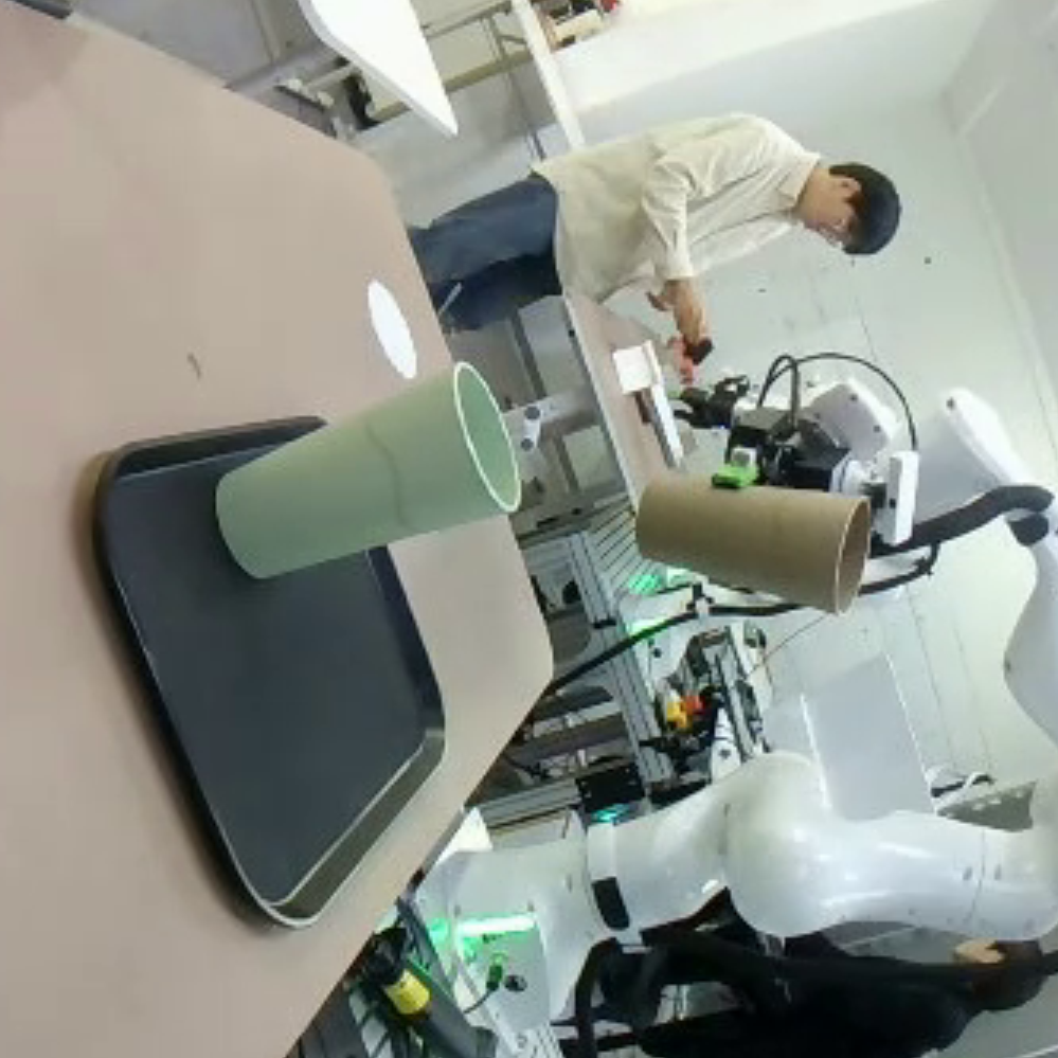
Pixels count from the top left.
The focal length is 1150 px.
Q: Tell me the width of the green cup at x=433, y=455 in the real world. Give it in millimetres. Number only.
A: 73
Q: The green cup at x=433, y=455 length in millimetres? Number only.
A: 175
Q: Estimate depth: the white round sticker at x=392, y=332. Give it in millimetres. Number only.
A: 1019
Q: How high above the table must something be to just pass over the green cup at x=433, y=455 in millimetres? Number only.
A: 163
